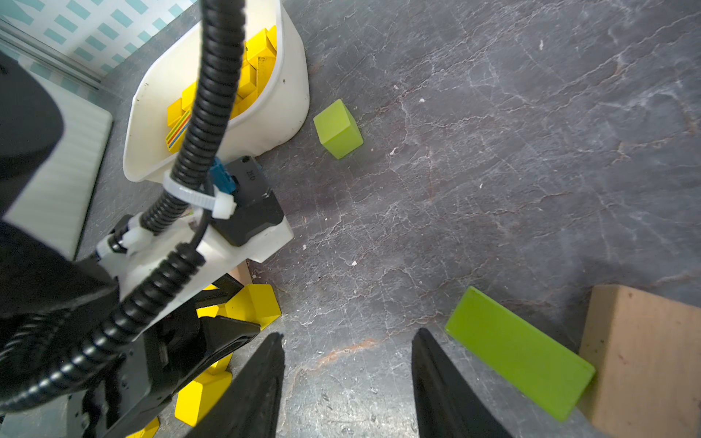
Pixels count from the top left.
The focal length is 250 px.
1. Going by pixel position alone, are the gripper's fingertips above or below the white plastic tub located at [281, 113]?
below
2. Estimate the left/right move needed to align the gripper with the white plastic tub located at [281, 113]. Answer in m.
left: 0.061 m
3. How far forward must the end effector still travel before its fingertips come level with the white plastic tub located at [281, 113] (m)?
0.181 m
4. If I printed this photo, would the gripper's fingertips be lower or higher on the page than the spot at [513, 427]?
higher
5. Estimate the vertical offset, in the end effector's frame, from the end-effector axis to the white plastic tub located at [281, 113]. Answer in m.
up: 0.062 m
